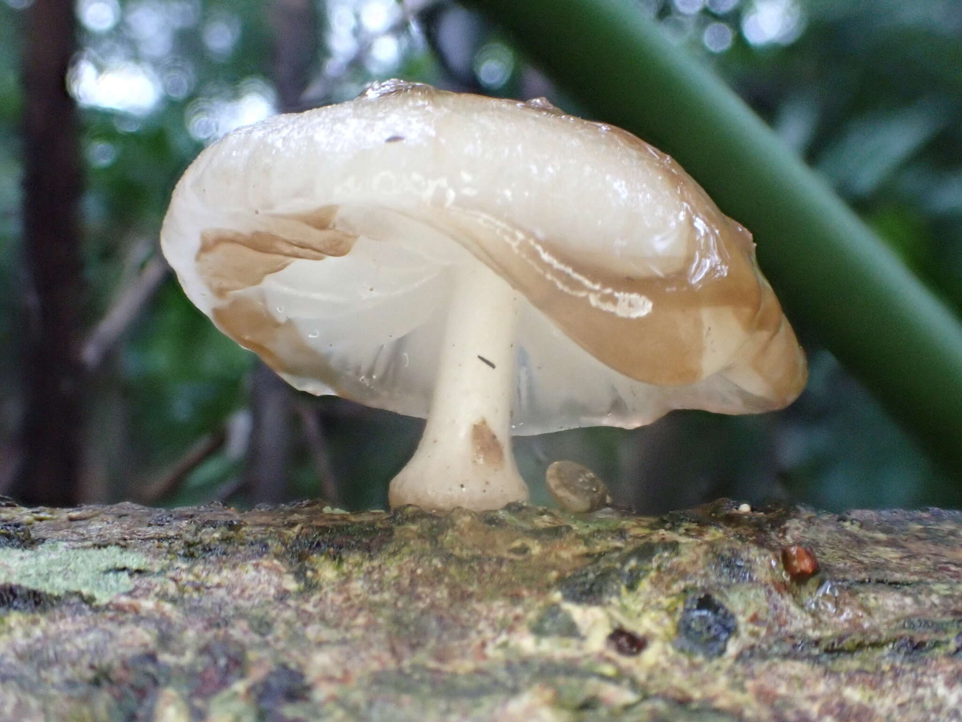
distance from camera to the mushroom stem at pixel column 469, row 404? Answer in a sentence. From where the picture was taken, the mushroom stem at pixel column 469, row 404 is about 8.1 centimeters away.
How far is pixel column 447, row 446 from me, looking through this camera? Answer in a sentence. From the lens, pixel column 447, row 446 is about 7.9 centimeters away.
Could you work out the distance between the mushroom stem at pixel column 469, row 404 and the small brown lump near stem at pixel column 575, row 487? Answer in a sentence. The estimated distance from the small brown lump near stem at pixel column 575, row 487 to the mushroom stem at pixel column 469, row 404 is 1.1 centimeters.
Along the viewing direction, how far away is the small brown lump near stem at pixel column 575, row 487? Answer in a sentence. The small brown lump near stem at pixel column 575, row 487 lies at roughly 7.6 centimeters from the camera.
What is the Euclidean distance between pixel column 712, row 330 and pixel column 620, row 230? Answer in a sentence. The actual distance between pixel column 712, row 330 and pixel column 620, row 230 is close to 1.1 centimeters.
